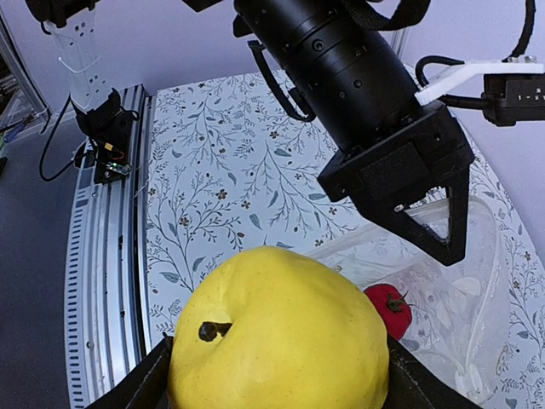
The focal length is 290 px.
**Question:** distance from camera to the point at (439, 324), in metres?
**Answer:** 0.349 m

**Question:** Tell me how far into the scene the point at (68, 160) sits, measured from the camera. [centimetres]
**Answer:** 53.1 cm

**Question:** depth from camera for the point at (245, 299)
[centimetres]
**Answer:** 7.4 cm

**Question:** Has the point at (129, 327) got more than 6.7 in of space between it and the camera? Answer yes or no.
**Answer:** Yes

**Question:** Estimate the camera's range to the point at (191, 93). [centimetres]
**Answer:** 63.4 cm

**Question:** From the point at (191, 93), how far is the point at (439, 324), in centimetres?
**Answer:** 67.9 cm

